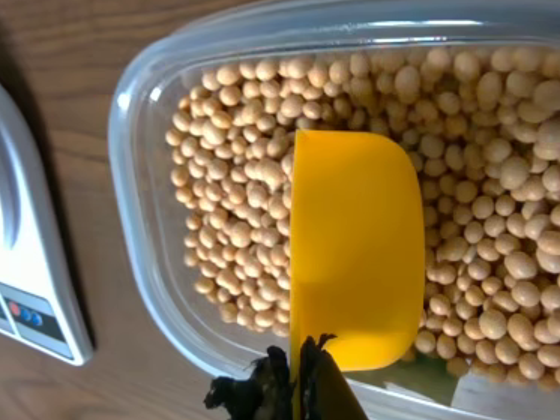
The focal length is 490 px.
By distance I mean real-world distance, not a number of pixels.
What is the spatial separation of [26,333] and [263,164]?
30.6 cm

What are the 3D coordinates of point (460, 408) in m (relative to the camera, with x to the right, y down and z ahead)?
(0.051, 0.057, 0.137)

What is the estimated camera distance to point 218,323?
0.18 meters

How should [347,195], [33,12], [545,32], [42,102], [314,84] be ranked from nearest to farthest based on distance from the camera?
[545,32]
[347,195]
[314,84]
[33,12]
[42,102]

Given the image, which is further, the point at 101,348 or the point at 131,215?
the point at 101,348

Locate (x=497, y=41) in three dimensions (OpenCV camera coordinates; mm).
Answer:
(47, -36, 104)

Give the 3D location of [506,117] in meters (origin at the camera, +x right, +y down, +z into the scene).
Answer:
(0.056, -0.023, 0.120)

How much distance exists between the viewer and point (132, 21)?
0.773 ft

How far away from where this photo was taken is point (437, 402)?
141mm

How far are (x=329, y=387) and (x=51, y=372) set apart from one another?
399mm

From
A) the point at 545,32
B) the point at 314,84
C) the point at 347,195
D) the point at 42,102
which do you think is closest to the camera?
the point at 545,32

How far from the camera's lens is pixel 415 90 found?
0.13 m

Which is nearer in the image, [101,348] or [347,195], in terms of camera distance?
[347,195]

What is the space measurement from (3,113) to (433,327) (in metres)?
0.27

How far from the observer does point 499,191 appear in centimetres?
12.9

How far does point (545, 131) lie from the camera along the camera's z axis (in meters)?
0.11

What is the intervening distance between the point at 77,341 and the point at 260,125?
0.838ft

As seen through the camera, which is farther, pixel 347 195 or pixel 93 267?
pixel 93 267

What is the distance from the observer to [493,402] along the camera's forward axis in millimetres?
135

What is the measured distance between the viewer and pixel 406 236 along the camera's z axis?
0.12 meters

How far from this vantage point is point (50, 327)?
0.34 meters

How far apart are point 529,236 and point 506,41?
51mm

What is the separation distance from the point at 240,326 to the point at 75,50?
0.18 metres
